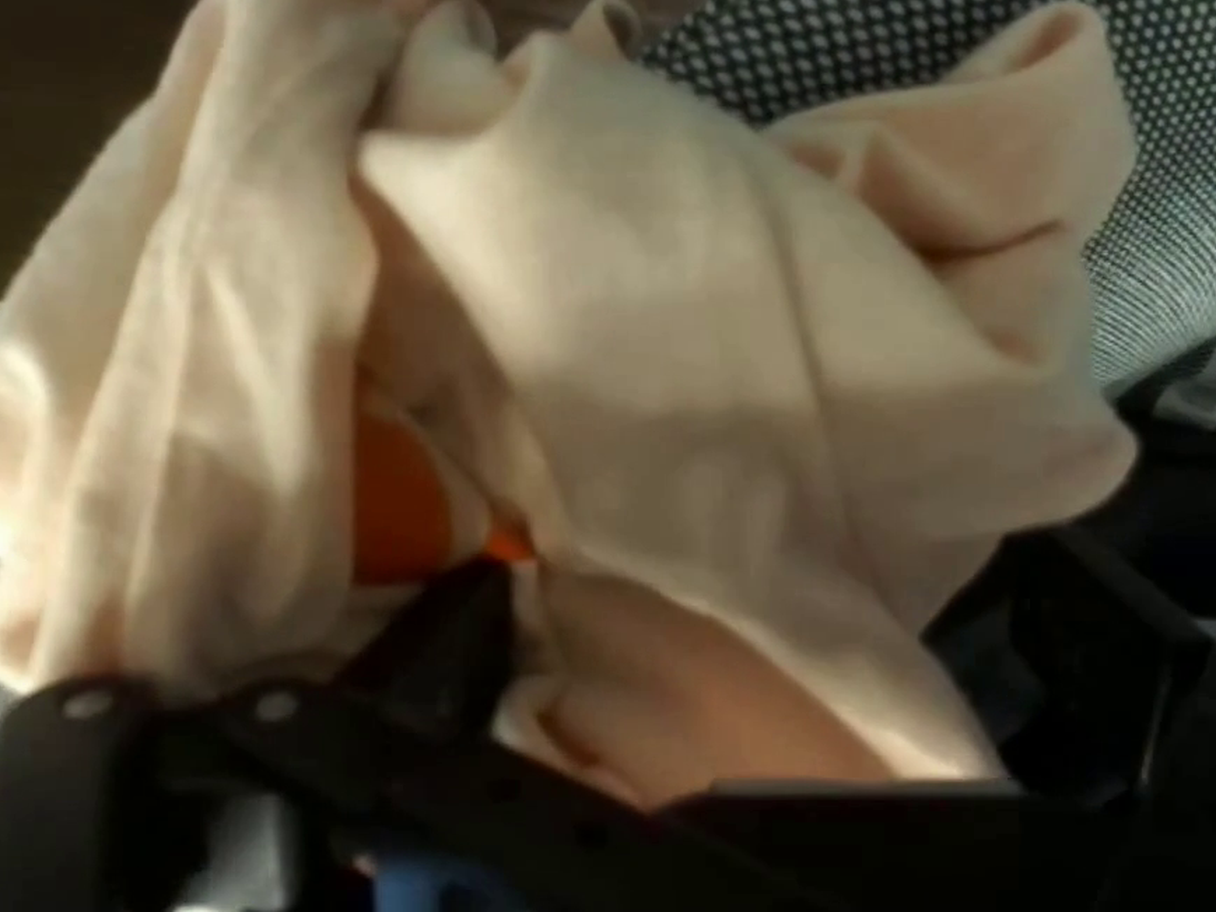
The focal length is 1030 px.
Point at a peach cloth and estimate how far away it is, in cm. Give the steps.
Pixel: (445, 308)
Edge pixels: (27, 265), (1131, 450)
Apparent size = √((1131 − 27)² + (450 − 265)²) = 1119 px
Actual size ≈ 13.9 cm
Depth = focal length × actual size / apparent size = 1030 × 13.9 / 1119 = 12.8 cm
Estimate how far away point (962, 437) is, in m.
0.120
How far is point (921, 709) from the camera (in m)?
0.115
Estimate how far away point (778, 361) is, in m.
0.117
